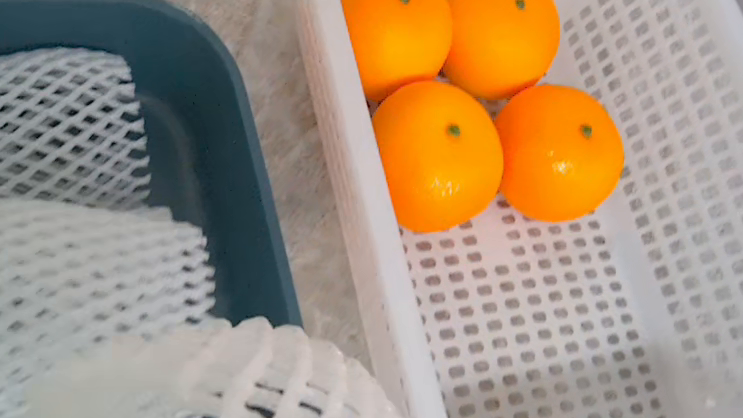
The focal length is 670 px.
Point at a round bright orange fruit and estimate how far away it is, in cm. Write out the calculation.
Position in the image: (558, 132)
Edge pixels: (555, 86), (567, 220)
Apparent size = √((567 - 555)² + (220 - 86)²) = 135 px
Real size ≈ 6.8 cm
Distance from the camera = focal length × real size / apparent size = 670 × 6.8 / 135 = 33.7 cm
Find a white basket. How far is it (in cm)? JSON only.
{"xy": [644, 374], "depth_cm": 38.2}
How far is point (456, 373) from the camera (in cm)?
35.0
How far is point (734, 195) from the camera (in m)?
0.380
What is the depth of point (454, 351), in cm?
35.2
